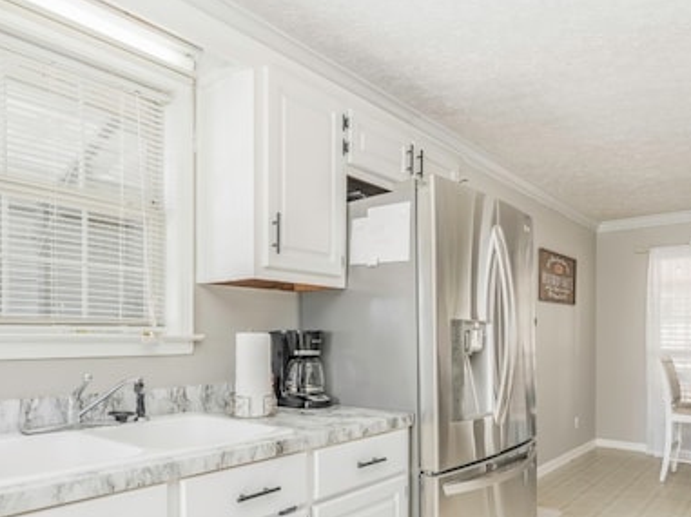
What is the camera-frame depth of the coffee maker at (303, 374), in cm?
232.2
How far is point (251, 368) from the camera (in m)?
2.043
